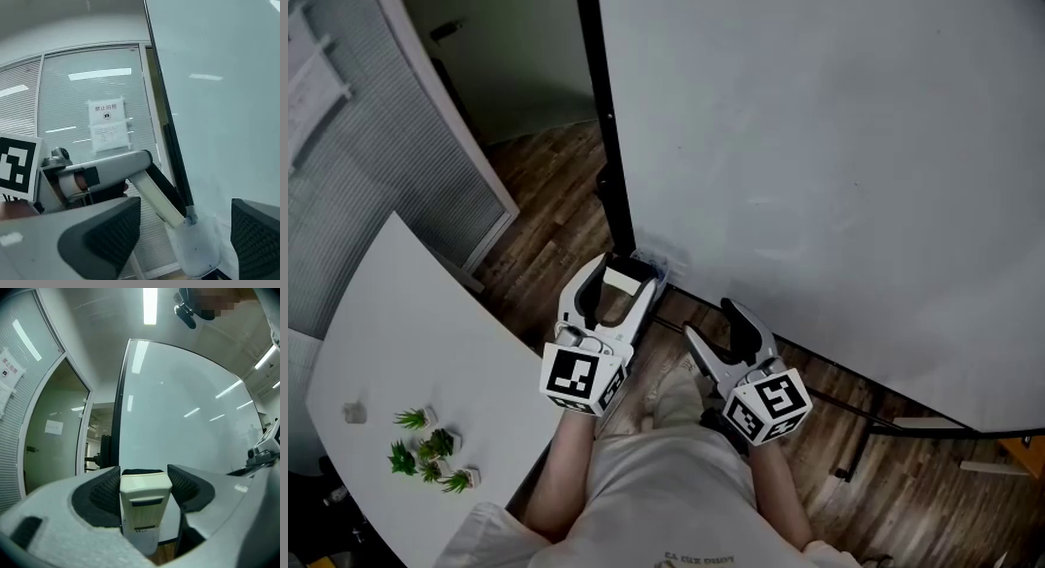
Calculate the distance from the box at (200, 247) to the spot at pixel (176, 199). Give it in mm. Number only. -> 83
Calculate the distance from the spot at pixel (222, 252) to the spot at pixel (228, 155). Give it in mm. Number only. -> 174
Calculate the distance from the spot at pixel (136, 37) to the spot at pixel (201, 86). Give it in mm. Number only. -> 1691
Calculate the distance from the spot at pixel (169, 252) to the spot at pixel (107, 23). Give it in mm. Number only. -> 2485
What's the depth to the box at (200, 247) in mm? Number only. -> 173
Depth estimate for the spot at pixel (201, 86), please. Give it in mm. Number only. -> 173
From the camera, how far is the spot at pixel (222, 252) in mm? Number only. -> 182
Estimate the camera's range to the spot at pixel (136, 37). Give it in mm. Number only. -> 1474
